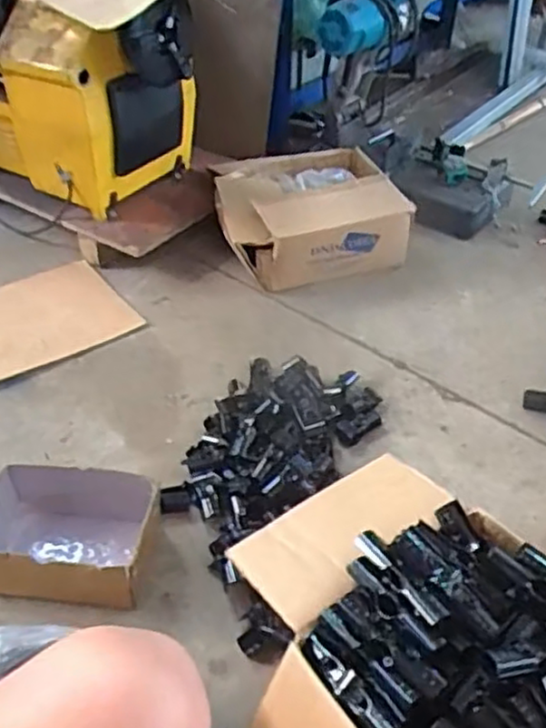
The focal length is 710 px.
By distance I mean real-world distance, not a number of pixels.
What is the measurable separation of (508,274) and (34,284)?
3.208 ft

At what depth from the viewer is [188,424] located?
1141mm

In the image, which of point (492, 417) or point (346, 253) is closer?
point (492, 417)

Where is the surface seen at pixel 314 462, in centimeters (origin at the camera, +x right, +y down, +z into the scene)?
(6.2, 14.5, 104.1)

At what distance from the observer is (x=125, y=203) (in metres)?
1.504

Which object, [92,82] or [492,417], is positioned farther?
[92,82]

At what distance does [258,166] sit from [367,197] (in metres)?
0.300

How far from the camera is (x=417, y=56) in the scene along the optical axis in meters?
2.262

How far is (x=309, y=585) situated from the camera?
766 mm

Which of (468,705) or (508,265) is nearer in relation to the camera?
(468,705)

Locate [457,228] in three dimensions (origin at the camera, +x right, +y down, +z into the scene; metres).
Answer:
(0.425, -0.312, 1.614)

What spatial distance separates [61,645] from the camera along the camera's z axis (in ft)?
1.445

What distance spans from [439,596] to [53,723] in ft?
1.428

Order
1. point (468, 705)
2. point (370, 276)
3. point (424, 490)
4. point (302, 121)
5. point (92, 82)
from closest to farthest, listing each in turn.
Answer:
point (468, 705)
point (424, 490)
point (92, 82)
point (370, 276)
point (302, 121)

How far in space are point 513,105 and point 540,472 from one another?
1315 mm

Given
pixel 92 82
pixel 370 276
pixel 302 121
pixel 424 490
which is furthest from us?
pixel 302 121

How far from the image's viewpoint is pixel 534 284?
149.1cm

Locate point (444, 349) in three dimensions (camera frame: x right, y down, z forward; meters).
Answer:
(0.321, -0.027, 1.310)

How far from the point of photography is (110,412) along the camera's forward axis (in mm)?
1166

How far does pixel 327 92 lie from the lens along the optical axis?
1.882 metres

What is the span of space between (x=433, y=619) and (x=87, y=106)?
105.6 centimetres

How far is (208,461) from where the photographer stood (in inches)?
41.77

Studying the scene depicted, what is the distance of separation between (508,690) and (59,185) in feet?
4.026
